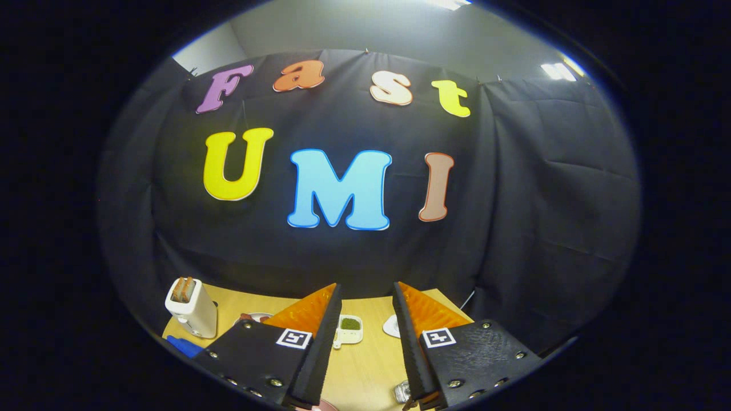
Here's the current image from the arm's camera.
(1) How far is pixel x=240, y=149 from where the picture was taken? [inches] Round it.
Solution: It's roughly 19 in from the lens.
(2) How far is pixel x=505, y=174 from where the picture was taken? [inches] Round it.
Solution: It's roughly 28 in from the lens.
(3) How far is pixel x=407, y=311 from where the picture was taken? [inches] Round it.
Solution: It's roughly 4 in from the lens.
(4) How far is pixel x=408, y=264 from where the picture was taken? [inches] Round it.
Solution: It's roughly 28 in from the lens.
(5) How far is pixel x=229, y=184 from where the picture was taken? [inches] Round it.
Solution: It's roughly 19 in from the lens.
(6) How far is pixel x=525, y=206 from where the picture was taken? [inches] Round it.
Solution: It's roughly 25 in from the lens.
